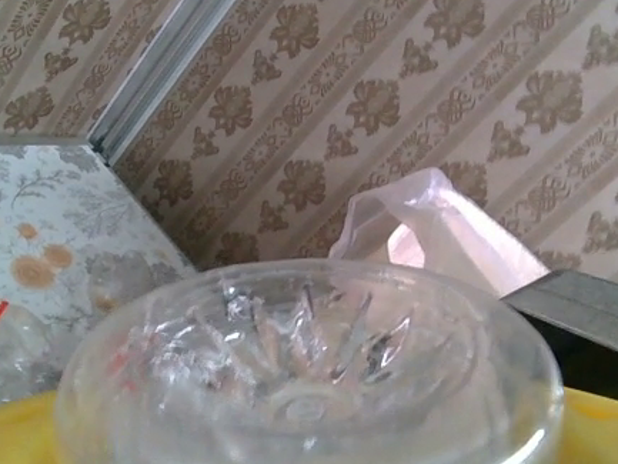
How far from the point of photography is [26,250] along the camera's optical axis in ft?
1.724

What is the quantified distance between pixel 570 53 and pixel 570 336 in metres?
0.556

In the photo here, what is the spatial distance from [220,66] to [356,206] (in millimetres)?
373

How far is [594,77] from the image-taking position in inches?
22.81

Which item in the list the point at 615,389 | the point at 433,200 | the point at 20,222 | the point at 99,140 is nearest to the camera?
the point at 615,389

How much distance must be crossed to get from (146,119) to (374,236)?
1.531 feet

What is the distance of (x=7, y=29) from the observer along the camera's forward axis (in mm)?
539

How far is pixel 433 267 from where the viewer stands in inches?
15.08

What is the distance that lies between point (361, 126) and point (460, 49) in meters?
0.142

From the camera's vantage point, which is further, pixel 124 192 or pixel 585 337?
pixel 124 192

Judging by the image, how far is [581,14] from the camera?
0.574 m

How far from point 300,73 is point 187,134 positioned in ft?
0.610

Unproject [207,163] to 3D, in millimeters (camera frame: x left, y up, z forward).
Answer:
(140, 95, 761)

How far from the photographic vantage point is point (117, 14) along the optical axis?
0.638 metres

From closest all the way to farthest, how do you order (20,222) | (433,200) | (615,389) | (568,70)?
(615,389)
(433,200)
(20,222)
(568,70)

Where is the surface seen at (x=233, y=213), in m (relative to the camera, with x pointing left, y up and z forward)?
(0.103, 0.026, 0.757)

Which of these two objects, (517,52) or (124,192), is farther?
(124,192)

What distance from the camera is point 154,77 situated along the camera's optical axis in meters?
0.749

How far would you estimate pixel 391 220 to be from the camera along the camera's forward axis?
17.19 inches

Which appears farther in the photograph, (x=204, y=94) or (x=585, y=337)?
(x=204, y=94)

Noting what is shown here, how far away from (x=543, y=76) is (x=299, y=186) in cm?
31.1

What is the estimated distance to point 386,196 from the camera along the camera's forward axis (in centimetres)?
43.4

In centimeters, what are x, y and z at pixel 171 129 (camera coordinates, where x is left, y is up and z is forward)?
(19.3, 14.5, 77.3)
